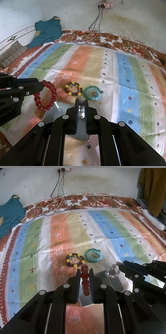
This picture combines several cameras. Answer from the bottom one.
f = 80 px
farthest of the brown floral sheet near 85,201 and the striped bedcover near 108,229: The brown floral sheet
far object pixel 100,185 vs pixel 43,307: Pixel 100,185
measured depth of pixel 99,265: 328 millimeters
pixel 29,248 distance from viewpoint: 365 millimeters
depth reading for pixel 127,234: 463 millimeters
